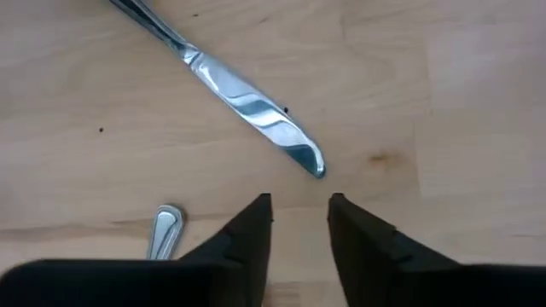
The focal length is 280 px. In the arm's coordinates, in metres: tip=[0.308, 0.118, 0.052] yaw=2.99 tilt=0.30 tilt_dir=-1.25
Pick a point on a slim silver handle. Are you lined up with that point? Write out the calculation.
Slim silver handle: pixel (167, 227)
Where the gripper would land: (305, 175)
Error right in the image: about -0.089 m
Error up in the image: about -0.037 m
Image right, in the arm's axes = (cos(yaw), sin(yaw)) = (cos(2.99), sin(2.99)) = (-0.989, 0.151)
Image up, in the arm's axes = (-sin(yaw), cos(yaw)) = (-0.151, -0.989)
Move = error right * image right + error up * image up = -0.089 * (-0.989, 0.151) + (-0.037) * (-0.151, -0.989) = (0.094, 0.023) m
Target = tip + move = (0.308, 0.118) + (0.094, 0.023) = (0.402, 0.141) m
Length of the move = sqrt(0.094^2 + 0.023^2) = 0.097 m
Lined up (within 0.02 m)? 0.097 >= 0.02, so no
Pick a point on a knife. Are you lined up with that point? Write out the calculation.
Knife: pixel (254, 107)
Where the gripper would land: (305, 175)
Error right in the image: about -0.032 m
Error up in the image: about 0.042 m
Image right, in the arm's axes = (cos(yaw), sin(yaw)) = (cos(2.99), sin(2.99)) = (-0.989, 0.151)
Image up, in the arm's axes = (-sin(yaw), cos(yaw)) = (-0.151, -0.989)
Move = error right * image right + error up * image up = -0.032 * (-0.989, 0.151) + 0.042 * (-0.151, -0.989) = (0.025, -0.046) m
Target = tip + move = (0.308, 0.118) + (0.025, -0.046) = (0.333, 0.072) m
Length of the move = sqrt(0.025^2 + (-0.046)^2) = 0.052 m
Lined up (within 0.02 m)? 0.052 >= 0.02, so no
